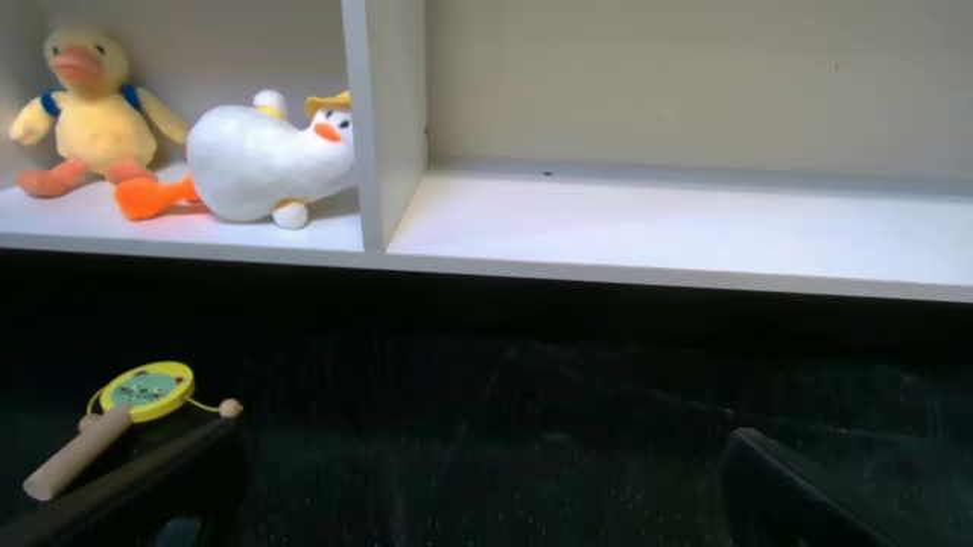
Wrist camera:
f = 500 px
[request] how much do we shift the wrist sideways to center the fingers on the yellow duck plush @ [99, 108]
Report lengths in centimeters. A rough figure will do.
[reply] 30 cm left to line up with the yellow duck plush @ [99, 108].
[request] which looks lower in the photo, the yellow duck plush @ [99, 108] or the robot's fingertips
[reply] The robot's fingertips are lower in the photo.
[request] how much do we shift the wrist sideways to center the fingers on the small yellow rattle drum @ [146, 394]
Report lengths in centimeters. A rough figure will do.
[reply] 21 cm left to line up with the small yellow rattle drum @ [146, 394].
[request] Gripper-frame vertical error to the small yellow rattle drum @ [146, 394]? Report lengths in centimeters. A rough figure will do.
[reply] The gripper's vertical error to the small yellow rattle drum @ [146, 394], expressed in its own frame, is 13 cm down.
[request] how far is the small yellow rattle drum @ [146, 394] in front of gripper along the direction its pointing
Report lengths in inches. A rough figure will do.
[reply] 6 in from the fingertips.
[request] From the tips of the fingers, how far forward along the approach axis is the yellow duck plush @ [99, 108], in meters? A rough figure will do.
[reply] Around 0.32 m to go.
